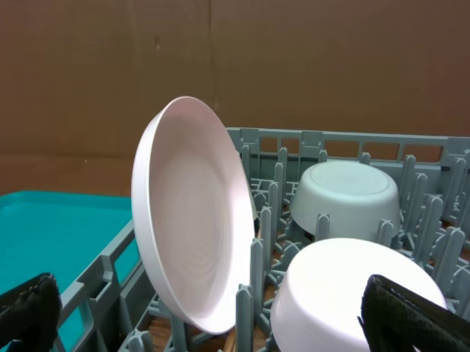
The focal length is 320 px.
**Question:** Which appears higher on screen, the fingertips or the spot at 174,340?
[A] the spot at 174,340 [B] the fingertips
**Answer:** B

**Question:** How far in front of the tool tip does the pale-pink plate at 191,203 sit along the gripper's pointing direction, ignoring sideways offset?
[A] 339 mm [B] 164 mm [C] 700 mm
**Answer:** B

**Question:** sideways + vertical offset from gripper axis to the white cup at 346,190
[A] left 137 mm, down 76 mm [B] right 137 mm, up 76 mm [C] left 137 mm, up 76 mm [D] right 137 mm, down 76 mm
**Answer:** D

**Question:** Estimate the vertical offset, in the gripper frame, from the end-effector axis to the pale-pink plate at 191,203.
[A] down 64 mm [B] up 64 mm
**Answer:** A

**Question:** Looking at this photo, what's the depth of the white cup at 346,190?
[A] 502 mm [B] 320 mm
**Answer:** B

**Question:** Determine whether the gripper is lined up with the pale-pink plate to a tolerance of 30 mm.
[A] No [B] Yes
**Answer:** A

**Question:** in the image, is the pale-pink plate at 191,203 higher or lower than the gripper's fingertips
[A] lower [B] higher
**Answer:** B

